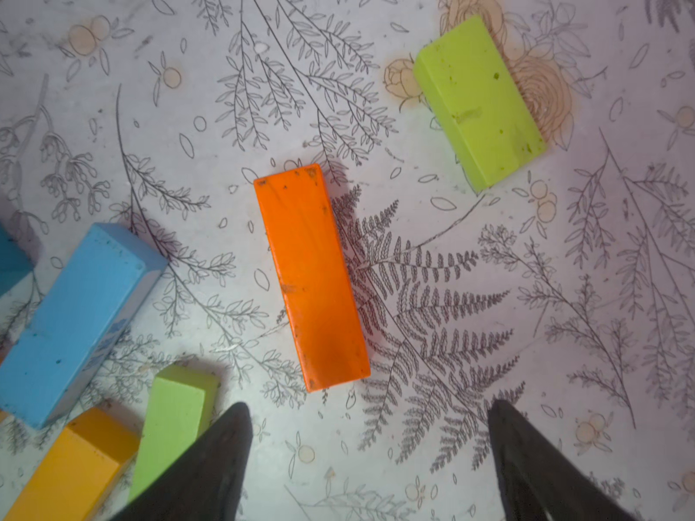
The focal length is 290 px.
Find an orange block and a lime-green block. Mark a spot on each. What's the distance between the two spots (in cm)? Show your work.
Orange block: at (292, 196), depth ≈ 12.4 cm
Lime-green block: at (461, 73), depth ≈ 12.1 cm
Gap across the image ≈ 8.5 cm
Depth gap = 12.4 - 12.1 = 0.3 cm
Straight-line distance = √(gap across the image² + depth gap²) = √(8.5² + 0.3²) = 8.5 cm
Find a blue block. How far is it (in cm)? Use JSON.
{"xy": [104, 283], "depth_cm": 12.5}
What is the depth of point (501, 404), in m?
0.090
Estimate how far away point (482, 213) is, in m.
0.140
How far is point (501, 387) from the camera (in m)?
0.145
